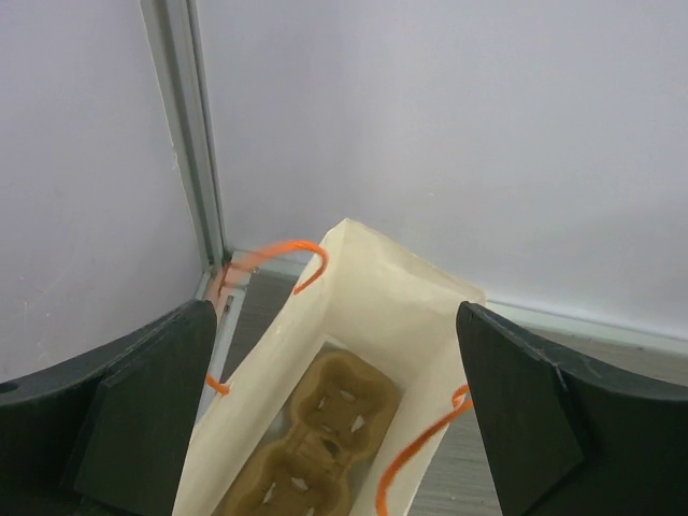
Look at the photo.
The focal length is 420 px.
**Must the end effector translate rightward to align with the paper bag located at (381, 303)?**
Yes

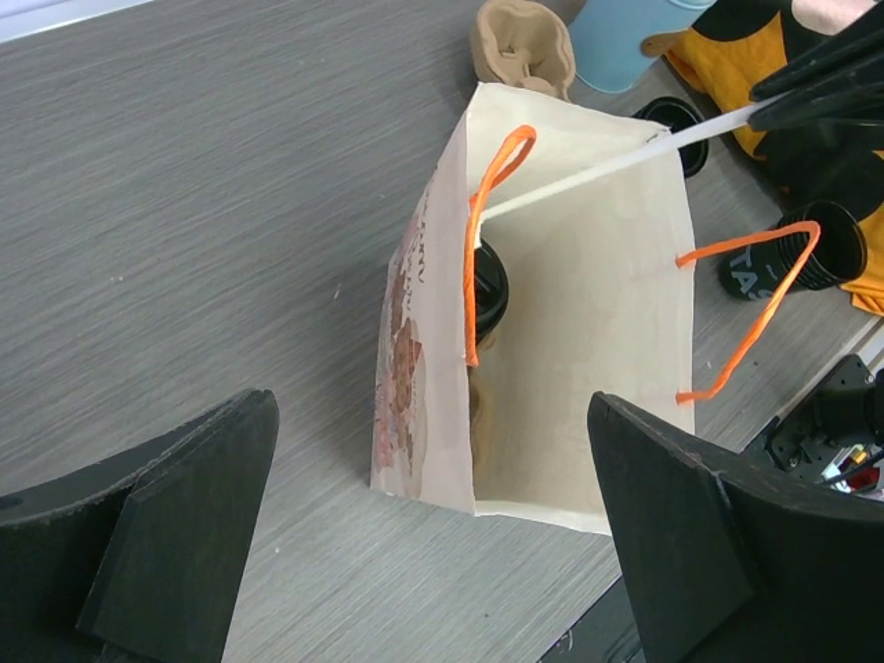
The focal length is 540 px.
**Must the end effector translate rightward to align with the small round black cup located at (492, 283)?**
Yes

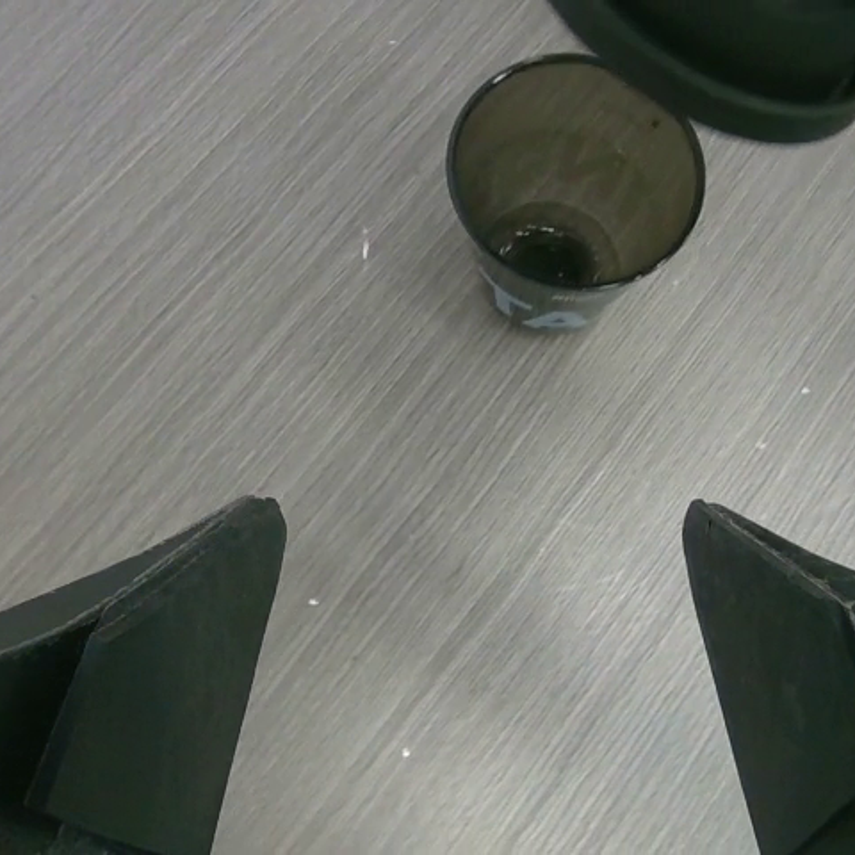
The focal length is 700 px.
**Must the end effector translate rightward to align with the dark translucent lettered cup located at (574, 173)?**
Yes

